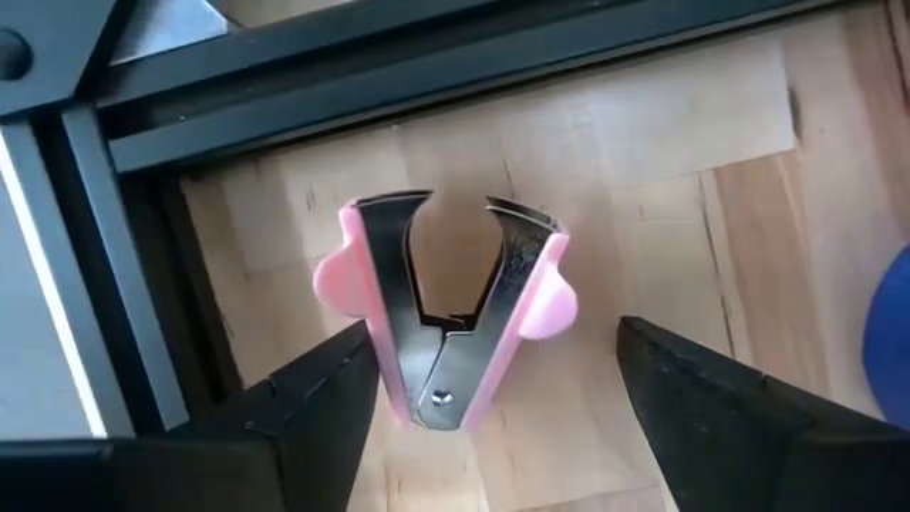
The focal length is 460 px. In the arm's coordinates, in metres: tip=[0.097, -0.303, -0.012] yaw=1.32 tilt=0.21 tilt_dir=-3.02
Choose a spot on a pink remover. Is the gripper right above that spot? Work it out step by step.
Pink remover: pixel (448, 320)
Going straight down, the gripper lands at: (508, 334)
Offset right in the picture ≈ -0.013 m
Offset up in the picture ≈ 0.007 m
Picture right, in the arm's axes = (cos(yaw), sin(yaw)) = (cos(1.32), sin(1.32)) = (0.248, 0.969)
Picture up, in the arm's axes = (-sin(yaw), cos(yaw)) = (-0.969, 0.248)
Move = offset right · picture right + offset up · picture up = -0.013 · (0.248, 0.969) + 0.007 · (-0.969, 0.248) = (-0.010, -0.011) m
Goal = tip + move = (0.097, -0.303) + (-0.010, -0.011) = (0.087, -0.314) m
Length of the move = √((-0.010)² + (-0.011)²) = 0.015 m
Lined up (within 0.02 m)? 0.015 < 0.02, so yes
